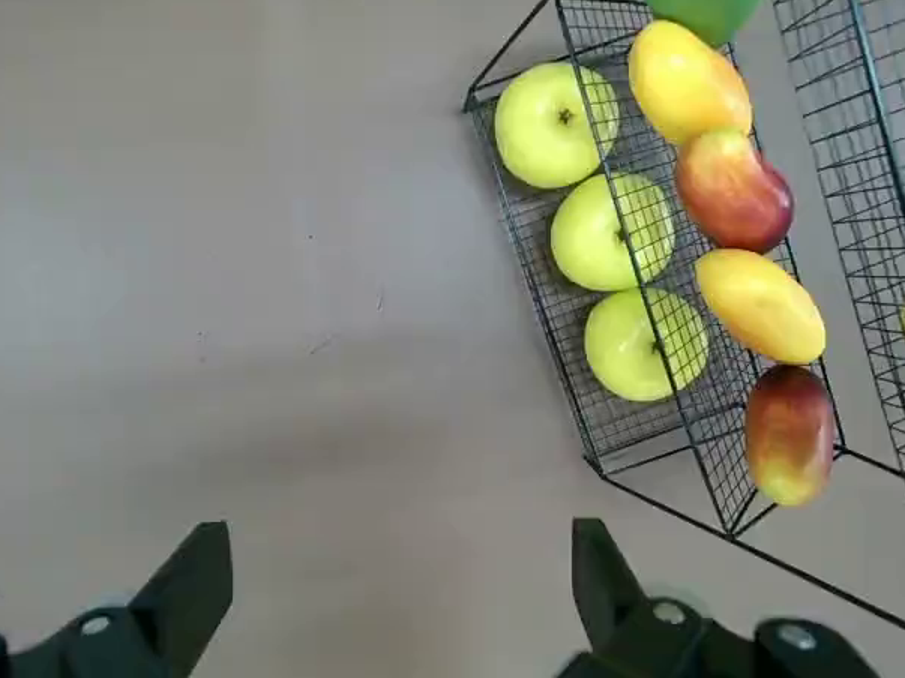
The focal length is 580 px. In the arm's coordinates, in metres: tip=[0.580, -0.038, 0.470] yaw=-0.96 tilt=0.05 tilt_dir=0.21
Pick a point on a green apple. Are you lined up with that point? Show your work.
Green apple: at (542, 126)
Going straight down, the gripper lands at: (424, 341)
Error right in the picture ≈ 0.104 m
Error up in the picture ≈ 0.194 m
Picture right, in the arm's axes = (cos(yaw), sin(yaw)) = (cos(-0.96), sin(-0.96)) = (0.574, -0.819)
Picture up, in the arm's axes = (-sin(yaw), cos(yaw)) = (0.819, 0.574)
Move = error right · picture right + error up · picture up = 0.104 · (0.574, -0.819) + 0.194 · (0.819, 0.574) = (0.219, 0.026) m
Target = tip + move = (0.580, -0.038) + (0.219, 0.026) = (0.799, -0.012) m
Distance to move = √(0.219² + 0.026²) = 0.221 m
Lined up (within 0.02 m)? 0.221 ≥ 0.02, so no
